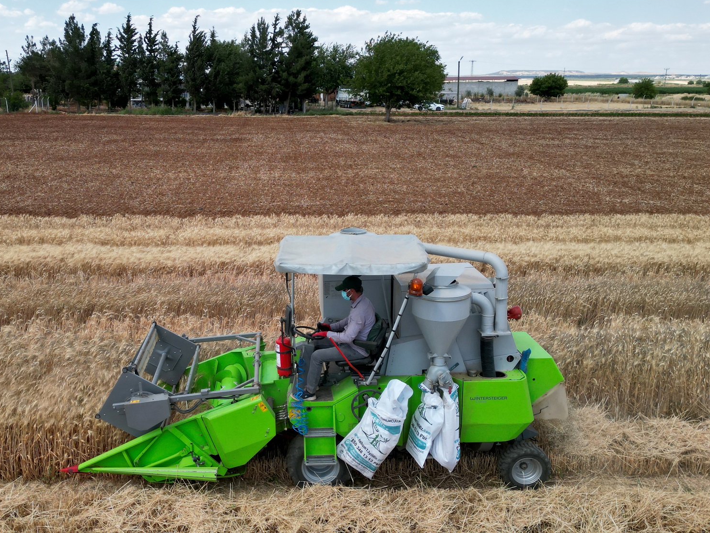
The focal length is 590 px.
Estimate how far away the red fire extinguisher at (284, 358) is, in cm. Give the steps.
Opposite edges: (282, 335), (285, 377)
Physical span: about 39.9 cm
Span in pixels = sqrt((285 - 282)^2 + (377 - 335)^2) = 42 px
Distance from the camera = focal length * physical span / span in pixels = 590 * 39.9 / 42 = 560.5 cm
